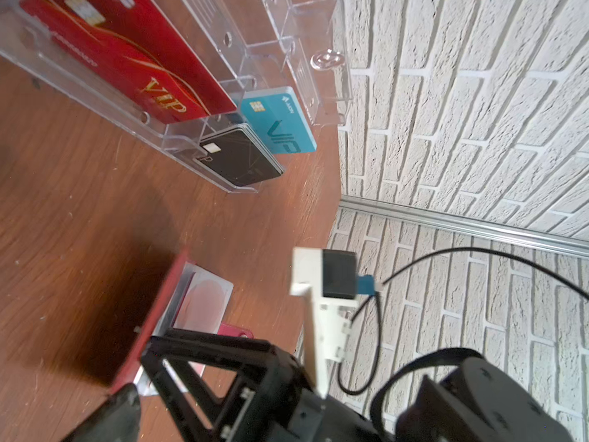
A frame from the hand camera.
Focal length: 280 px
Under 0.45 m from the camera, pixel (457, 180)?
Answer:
no
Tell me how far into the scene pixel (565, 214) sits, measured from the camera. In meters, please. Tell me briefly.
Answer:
Looks like 0.691 m.
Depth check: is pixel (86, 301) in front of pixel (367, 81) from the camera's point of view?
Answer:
yes
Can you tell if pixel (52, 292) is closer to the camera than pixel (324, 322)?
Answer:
yes
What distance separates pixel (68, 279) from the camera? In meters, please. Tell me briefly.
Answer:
About 0.140 m from the camera.
